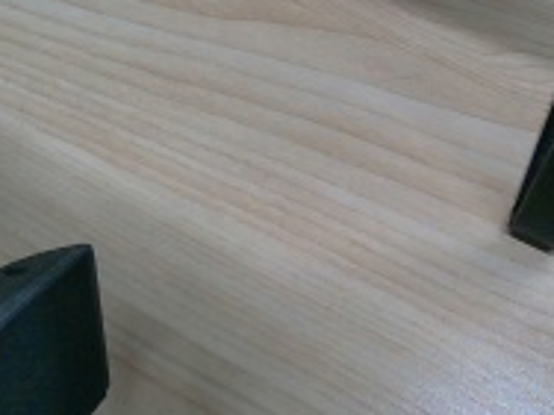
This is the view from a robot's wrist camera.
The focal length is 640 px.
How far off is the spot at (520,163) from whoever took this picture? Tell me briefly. Depth: 163 millimetres.
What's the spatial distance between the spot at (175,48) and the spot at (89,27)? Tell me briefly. It comes to 24 millimetres.
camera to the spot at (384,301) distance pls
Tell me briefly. Roughly 132 millimetres.
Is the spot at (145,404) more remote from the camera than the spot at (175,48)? no
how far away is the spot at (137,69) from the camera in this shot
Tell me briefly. Approximately 175 millimetres.
